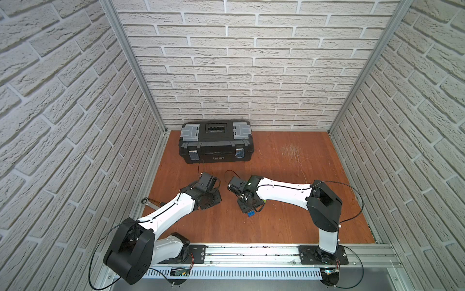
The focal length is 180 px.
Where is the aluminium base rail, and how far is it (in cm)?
(216, 255), 76.8 cm
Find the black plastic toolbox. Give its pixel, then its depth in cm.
(208, 141), 93.4 cm
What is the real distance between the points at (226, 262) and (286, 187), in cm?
45.9
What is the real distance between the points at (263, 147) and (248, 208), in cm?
48.3
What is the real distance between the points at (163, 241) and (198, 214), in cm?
29.7
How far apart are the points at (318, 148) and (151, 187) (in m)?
1.031
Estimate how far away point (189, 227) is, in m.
0.830
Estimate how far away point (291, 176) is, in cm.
100.5
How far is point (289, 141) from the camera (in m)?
1.169
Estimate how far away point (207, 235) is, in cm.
80.8
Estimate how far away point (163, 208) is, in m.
0.512
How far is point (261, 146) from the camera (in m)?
1.147
